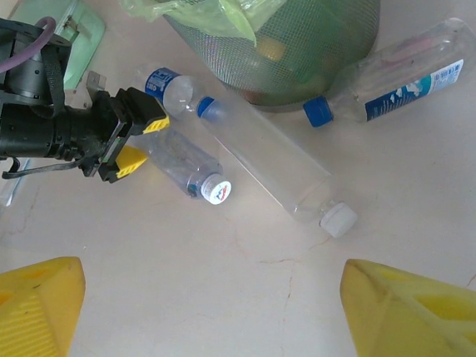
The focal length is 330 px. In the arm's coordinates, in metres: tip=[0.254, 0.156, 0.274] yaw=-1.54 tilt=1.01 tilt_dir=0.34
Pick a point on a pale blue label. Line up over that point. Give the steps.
Pale blue label: pixel (447, 76)
Going straight down, the gripper lands at: (332, 309)
Gap right in the picture ≈ 0.140 m
Gap up in the picture ≈ 0.200 m
Picture right, in the arm's axes = (cos(yaw), sin(yaw)) = (cos(-1.54), sin(-1.54)) = (0.031, -1.000)
Picture up, in the arm's axes = (-sin(yaw), cos(yaw)) = (1.000, 0.031)
Move = gap right · picture right + gap up · picture up = 0.140 · (0.031, -1.000) + 0.200 · (1.000, 0.031) = (0.204, -0.134) m
Target = tip + move = (0.254, 0.156) + (0.204, -0.134) = (0.458, 0.022) m
Length of the move = √(0.204² + (-0.134)²) = 0.244 m
Already lined up (within 0.02 m)? 0.244 ≥ 0.02, so no
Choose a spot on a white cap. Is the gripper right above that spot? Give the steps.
White cap: pixel (339, 219)
Going straight down, the gripper lands at: (332, 309)
Gap right in the picture ≈ 0.022 m
Gap up in the picture ≈ 0.073 m
Picture right, in the arm's axes = (cos(yaw), sin(yaw)) = (cos(-1.54), sin(-1.54)) = (0.031, -1.000)
Picture up, in the arm's axes = (-sin(yaw), cos(yaw)) = (1.000, 0.031)
Move = gap right · picture right + gap up · picture up = 0.022 · (0.031, -1.000) + 0.073 · (1.000, 0.031) = (0.074, -0.020) m
Target = tip + move = (0.254, 0.156) + (0.074, -0.020) = (0.328, 0.136) m
Length of the move = √(0.074² + (-0.020)²) = 0.077 m
Lined up (within 0.02 m)? 0.077 ≥ 0.02, so no
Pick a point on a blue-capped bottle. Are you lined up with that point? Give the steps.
Blue-capped bottle: pixel (428, 61)
Going straight down, the gripper lands at: (332, 309)
Gap right in the picture ≈ 0.125 m
Gap up in the picture ≈ 0.206 m
Picture right, in the arm's axes = (cos(yaw), sin(yaw)) = (cos(-1.54), sin(-1.54)) = (0.031, -1.000)
Picture up, in the arm's axes = (-sin(yaw), cos(yaw)) = (1.000, 0.031)
Move = gap right · picture right + gap up · picture up = 0.125 · (0.031, -1.000) + 0.206 · (1.000, 0.031) = (0.210, -0.119) m
Target = tip + move = (0.254, 0.156) + (0.210, -0.119) = (0.464, 0.037) m
Length of the move = √(0.210² + (-0.119)²) = 0.241 m
Lined up (within 0.02 m)? 0.241 ≥ 0.02, so no
